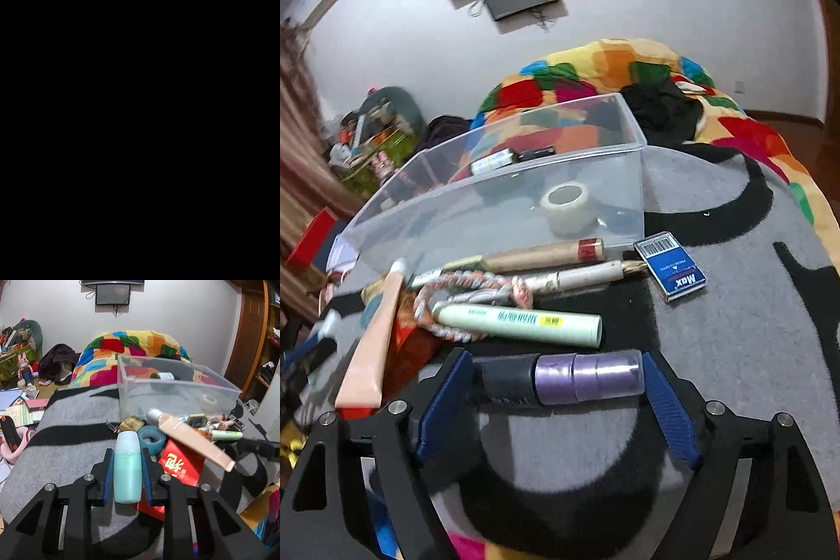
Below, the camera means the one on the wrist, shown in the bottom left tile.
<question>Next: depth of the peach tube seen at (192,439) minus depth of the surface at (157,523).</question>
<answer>approx. 5.1 centimeters</answer>
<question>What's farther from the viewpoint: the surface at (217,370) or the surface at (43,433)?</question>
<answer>the surface at (217,370)</answer>
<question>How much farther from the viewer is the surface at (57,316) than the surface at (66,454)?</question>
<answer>approx. 86.4 centimeters</answer>
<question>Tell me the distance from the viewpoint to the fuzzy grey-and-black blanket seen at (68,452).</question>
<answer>approx. 14.8 centimeters</answer>
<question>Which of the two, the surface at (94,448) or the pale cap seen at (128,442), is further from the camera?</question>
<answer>the surface at (94,448)</answer>
